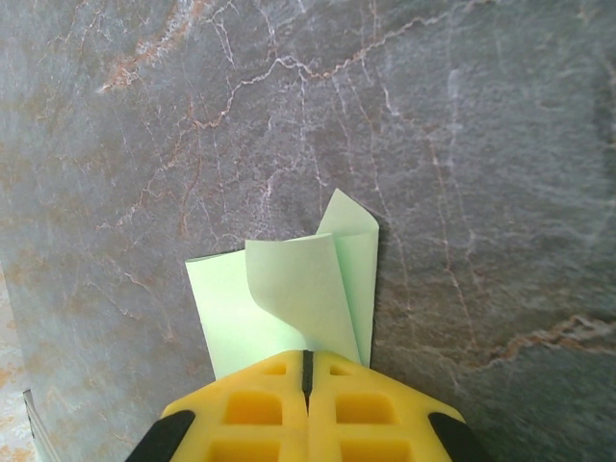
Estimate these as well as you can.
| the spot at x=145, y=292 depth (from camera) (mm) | 160 |
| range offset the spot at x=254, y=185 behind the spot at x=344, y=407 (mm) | 26 |
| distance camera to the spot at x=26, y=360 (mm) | 452 |
